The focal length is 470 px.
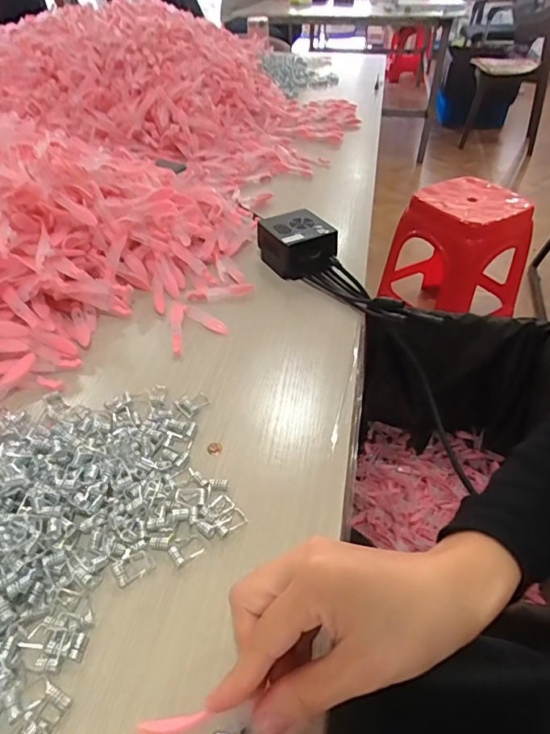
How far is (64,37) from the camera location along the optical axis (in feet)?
2.847

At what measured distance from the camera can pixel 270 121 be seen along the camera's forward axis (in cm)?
96.2

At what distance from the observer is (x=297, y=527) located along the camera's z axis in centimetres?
33.5

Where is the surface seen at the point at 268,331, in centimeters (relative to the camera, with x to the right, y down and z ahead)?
(-0.6, -3.8, 49.6)

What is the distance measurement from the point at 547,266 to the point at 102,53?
74.32 inches

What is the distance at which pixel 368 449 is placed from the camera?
1.215m

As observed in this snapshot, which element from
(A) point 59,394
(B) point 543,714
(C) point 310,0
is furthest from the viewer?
(C) point 310,0

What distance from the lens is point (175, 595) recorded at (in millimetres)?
297

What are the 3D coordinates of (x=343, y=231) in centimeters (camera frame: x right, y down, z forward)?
(10.6, -20.7, 71.8)

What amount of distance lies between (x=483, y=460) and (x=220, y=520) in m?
1.052

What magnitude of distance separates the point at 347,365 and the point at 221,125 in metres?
0.622

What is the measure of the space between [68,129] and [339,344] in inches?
24.87

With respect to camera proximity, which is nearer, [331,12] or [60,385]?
[60,385]

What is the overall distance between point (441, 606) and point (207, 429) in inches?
9.01

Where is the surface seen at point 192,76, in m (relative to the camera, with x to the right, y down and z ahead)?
(-0.152, -0.536, 0.864)

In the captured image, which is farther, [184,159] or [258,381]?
[184,159]

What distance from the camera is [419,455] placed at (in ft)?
3.912

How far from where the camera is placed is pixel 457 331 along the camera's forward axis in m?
1.095

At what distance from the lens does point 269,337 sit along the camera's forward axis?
0.489 meters

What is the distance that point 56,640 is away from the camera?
0.272 meters

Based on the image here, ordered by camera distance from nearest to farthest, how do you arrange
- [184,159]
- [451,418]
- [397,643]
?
[397,643] < [184,159] < [451,418]

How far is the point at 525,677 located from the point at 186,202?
586 mm

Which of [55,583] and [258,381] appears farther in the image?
[258,381]
